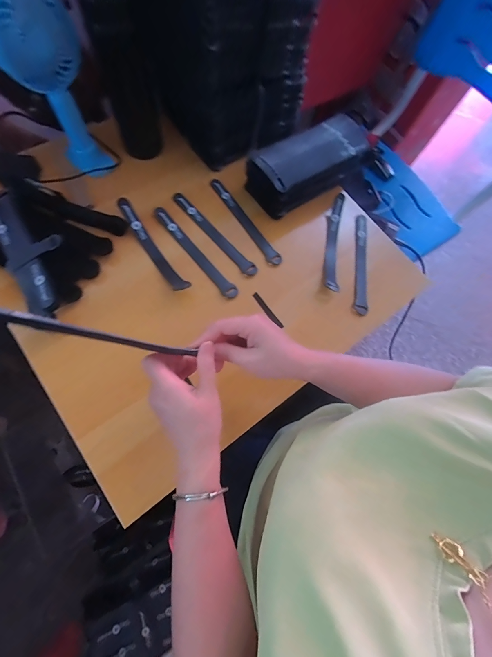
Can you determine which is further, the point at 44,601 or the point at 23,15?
the point at 44,601

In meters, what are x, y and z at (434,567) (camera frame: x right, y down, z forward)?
(0.115, 0.146, 0.176)

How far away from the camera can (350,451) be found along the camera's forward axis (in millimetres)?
233

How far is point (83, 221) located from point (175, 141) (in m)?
0.243

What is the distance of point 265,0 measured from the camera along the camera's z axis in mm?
412

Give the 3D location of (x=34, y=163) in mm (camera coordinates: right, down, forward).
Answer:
(-366, -284, 496)

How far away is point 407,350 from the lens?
3.669 feet

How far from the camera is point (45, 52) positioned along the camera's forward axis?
38.3 cm

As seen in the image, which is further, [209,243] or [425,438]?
[209,243]

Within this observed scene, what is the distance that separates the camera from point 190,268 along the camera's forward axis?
18.44 inches

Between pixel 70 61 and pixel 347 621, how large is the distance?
66.8 cm

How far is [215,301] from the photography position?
1.476ft

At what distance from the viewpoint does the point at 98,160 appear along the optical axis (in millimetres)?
504

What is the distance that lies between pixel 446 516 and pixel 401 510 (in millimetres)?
26

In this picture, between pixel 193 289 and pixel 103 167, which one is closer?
pixel 193 289

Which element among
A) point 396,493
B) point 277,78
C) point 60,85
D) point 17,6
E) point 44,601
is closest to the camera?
point 396,493

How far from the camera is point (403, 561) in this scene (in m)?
0.180

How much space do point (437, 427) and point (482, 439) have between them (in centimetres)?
2.7

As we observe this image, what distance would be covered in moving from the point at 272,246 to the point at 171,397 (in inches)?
12.59

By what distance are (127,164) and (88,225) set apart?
0.154m

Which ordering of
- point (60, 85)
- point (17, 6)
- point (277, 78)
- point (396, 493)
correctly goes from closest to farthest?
point (396, 493) → point (17, 6) → point (60, 85) → point (277, 78)

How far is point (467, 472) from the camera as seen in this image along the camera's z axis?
0.637ft

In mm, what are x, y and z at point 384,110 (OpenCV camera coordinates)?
(540, -852, 1122)
